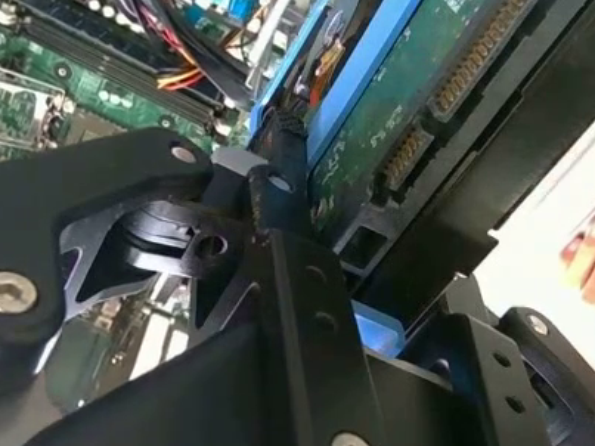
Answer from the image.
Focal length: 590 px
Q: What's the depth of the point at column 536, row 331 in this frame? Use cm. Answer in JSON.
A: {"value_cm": 11.5}
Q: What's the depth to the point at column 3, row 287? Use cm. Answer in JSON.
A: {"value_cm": 6.6}
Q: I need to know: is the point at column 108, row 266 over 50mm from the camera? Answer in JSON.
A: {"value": true}
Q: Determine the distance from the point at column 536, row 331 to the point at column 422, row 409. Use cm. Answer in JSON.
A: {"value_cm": 4.2}
